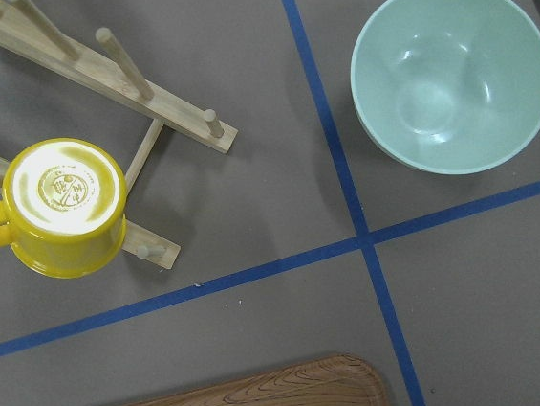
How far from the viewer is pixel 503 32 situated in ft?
1.028

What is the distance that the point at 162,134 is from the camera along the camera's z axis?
35.8 cm

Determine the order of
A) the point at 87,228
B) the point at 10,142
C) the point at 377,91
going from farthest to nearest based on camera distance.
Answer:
the point at 10,142 > the point at 377,91 > the point at 87,228

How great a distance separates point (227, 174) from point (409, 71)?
16.1 cm

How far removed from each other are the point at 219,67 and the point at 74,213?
0.177 meters

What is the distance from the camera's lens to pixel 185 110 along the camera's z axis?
0.331 meters

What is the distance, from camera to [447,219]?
347mm

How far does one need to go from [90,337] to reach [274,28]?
0.288 meters

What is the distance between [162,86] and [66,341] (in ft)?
0.715

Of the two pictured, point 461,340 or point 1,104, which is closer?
point 461,340

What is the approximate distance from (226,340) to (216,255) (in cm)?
6.7

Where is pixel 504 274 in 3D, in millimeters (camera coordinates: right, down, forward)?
(179, 55, 342)

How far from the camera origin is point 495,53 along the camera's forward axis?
0.323 m

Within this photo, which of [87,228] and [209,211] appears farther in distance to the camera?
[209,211]

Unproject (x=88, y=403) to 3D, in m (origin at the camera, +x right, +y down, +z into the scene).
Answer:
(-0.142, 0.157, 0.341)

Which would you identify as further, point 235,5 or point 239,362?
point 235,5

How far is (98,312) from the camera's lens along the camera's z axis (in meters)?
0.347

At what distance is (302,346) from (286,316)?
2.6 cm

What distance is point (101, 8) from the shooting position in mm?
369

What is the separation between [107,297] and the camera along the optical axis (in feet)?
1.142

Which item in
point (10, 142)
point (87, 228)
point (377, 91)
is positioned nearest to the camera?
point (87, 228)

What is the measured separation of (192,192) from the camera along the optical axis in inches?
13.93

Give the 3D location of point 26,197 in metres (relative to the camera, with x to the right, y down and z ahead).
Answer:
(-0.134, -0.003, 0.241)
